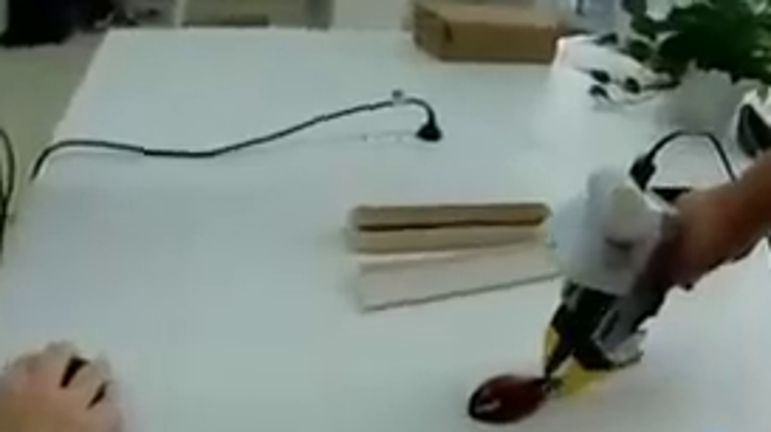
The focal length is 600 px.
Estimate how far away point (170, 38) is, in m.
1.189
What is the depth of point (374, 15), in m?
3.279
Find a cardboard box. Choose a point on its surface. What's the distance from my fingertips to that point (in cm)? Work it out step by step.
Where the fingertips would meet: at (386, 412), depth ≈ 12.4 cm
Cardboard box: at (456, 32), depth ≈ 122.5 cm
Ahead = object depth − fingertip depth = 122.5 − 12.4 = 110.1 cm
Right of the fingertips ≈ 12.4 cm
Down from the fingertips ≈ -36.3 cm
Straight-line distance = √(ahead² + right² + down²) = √(110.1² + 12.4² + (-36.3)²) = 116.6 cm
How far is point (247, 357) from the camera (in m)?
0.457
